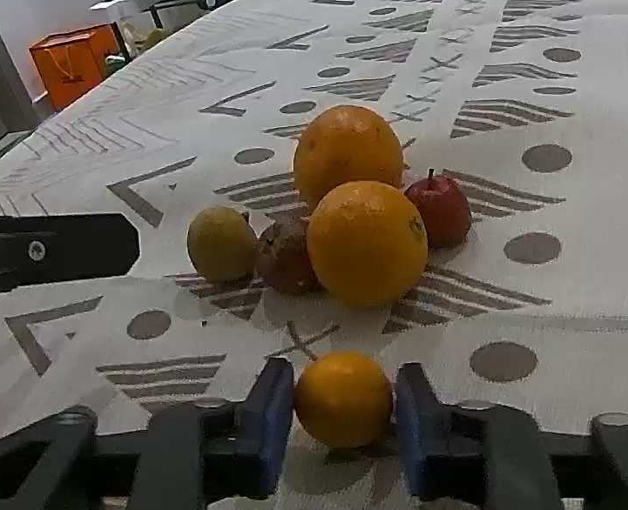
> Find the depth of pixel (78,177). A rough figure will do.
From where the picture was taken, pixel (78,177) is about 34 cm away.
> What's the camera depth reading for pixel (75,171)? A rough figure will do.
The range from the camera to pixel (75,171) is 34 cm.
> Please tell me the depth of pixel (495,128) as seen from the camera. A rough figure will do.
The depth of pixel (495,128) is 25 cm.
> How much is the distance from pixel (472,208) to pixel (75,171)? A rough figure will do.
Taking depth into account, pixel (472,208) and pixel (75,171) are 22 cm apart.
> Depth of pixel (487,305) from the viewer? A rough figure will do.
From the viewpoint of this photo, pixel (487,305) is 19 cm away.
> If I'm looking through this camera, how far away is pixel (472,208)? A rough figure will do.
Seen from the camera, pixel (472,208) lies at a depth of 23 cm.
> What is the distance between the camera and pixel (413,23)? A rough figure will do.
From where the picture was taken, pixel (413,23) is about 39 cm away.
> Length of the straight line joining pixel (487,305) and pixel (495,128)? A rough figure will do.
The distance from pixel (487,305) to pixel (495,128) is 9 cm.
